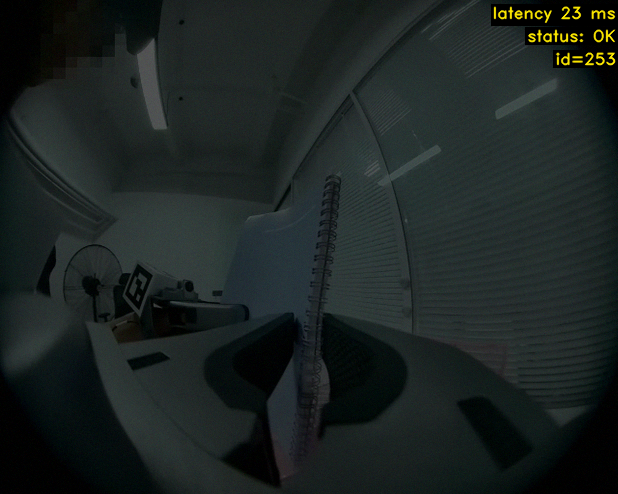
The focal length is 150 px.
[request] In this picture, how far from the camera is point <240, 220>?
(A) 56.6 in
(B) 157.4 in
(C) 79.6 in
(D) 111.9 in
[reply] C
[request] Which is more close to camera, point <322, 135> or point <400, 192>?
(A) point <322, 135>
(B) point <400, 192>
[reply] B
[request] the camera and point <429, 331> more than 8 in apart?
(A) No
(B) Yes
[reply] B
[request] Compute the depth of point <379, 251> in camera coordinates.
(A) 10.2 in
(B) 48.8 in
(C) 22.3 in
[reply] C
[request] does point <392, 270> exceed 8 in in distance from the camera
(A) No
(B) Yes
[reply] B
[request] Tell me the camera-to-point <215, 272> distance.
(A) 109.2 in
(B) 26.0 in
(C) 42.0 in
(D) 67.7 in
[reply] D
